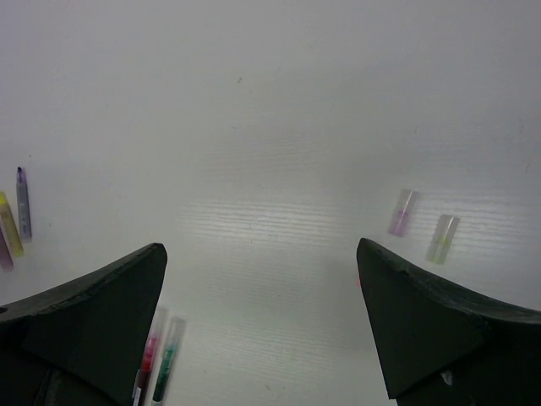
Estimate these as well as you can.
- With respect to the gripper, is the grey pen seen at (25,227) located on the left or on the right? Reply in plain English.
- My answer: left.
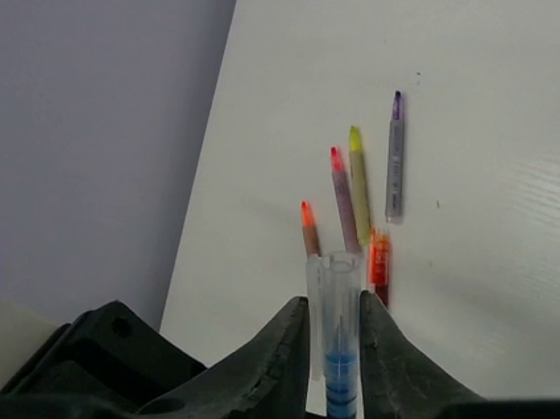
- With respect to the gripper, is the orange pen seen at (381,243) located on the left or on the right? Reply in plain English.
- My answer: right.
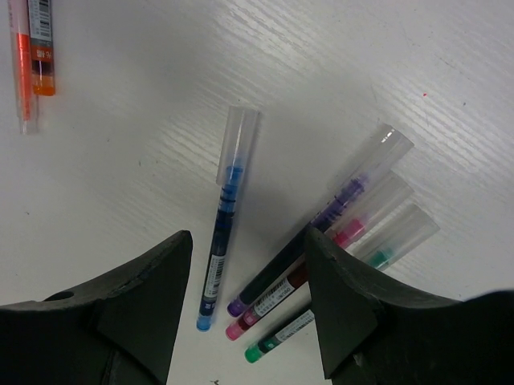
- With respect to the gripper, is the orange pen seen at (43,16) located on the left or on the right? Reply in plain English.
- My answer: left.
